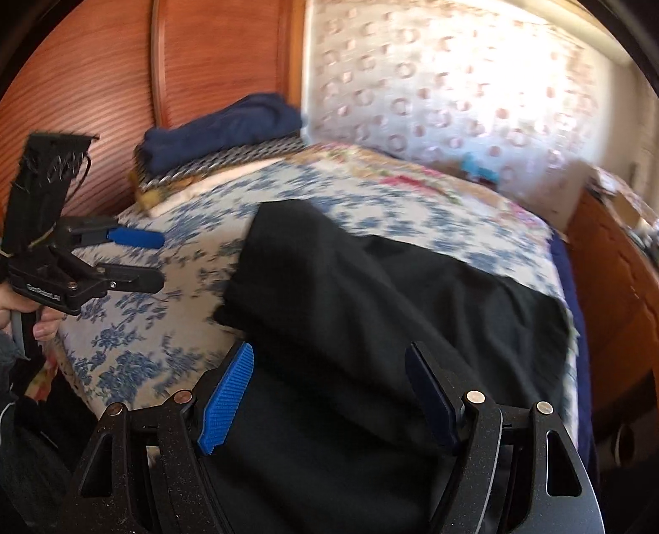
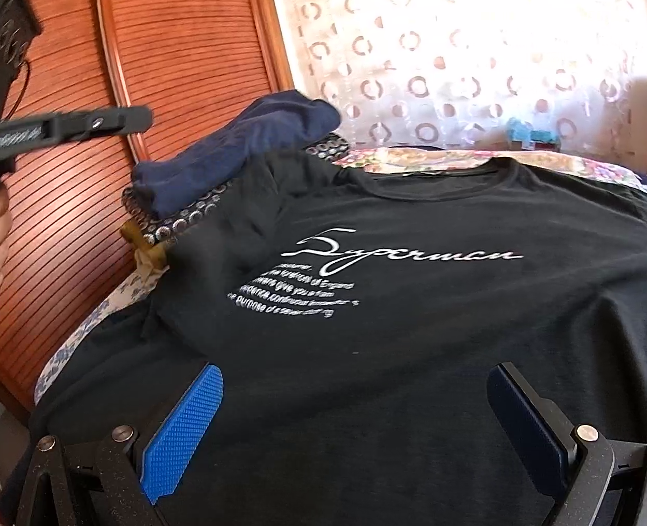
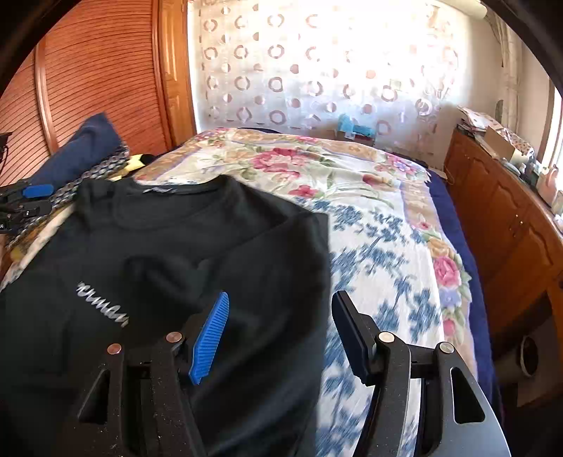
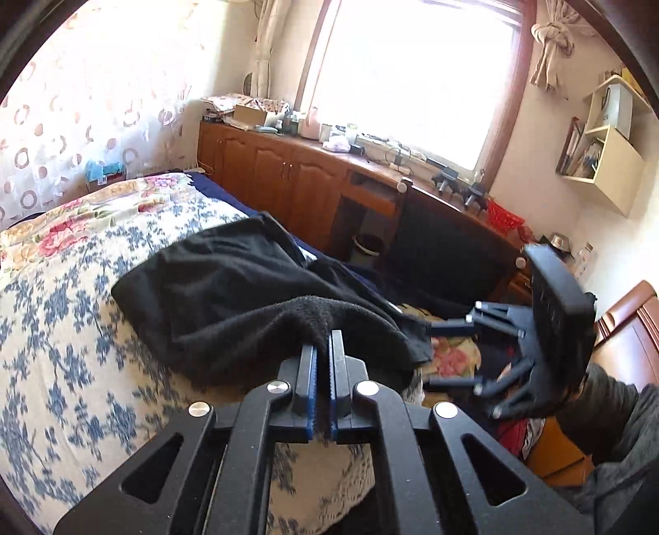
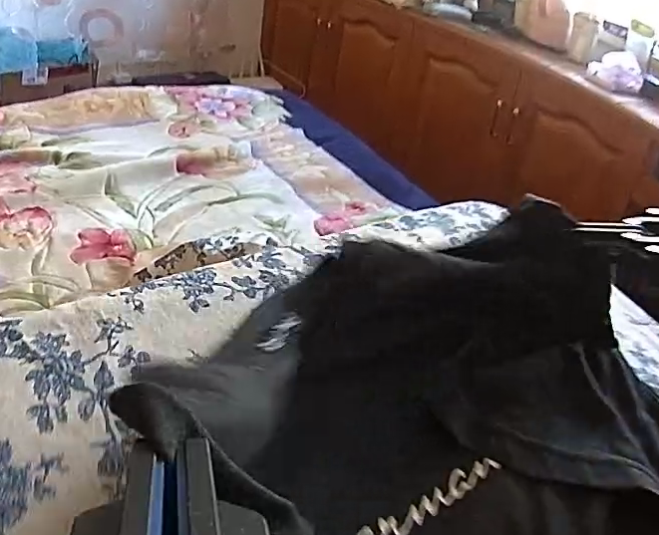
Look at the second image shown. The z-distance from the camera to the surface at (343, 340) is 207 mm.
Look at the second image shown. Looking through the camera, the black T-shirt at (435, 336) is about 189 mm away.
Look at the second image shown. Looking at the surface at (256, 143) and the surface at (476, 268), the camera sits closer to the surface at (476, 268).
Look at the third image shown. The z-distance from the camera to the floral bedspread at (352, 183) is 820 mm.
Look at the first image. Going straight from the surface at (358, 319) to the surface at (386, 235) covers 178 mm.
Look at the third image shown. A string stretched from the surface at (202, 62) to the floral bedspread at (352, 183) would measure 1904 mm.
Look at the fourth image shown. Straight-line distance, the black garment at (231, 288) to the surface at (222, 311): 27 mm.
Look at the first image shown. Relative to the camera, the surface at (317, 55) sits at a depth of 1703 mm.
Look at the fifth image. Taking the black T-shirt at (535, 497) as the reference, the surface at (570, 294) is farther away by 59 mm.
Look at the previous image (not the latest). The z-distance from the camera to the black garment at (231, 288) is 244 mm.
